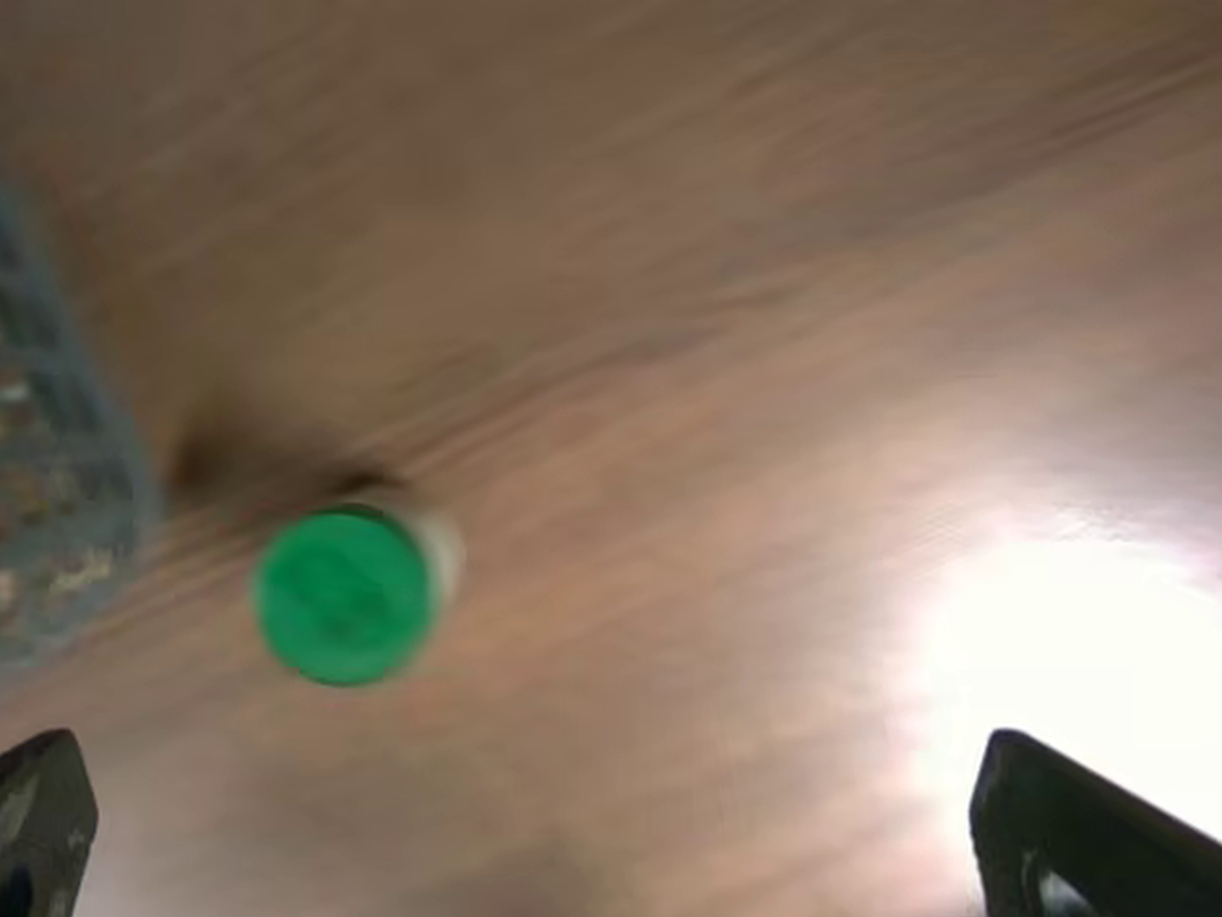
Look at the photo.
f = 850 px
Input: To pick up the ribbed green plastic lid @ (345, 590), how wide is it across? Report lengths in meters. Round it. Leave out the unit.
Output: 0.06
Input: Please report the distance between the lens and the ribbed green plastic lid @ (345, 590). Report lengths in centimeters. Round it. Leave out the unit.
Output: 31
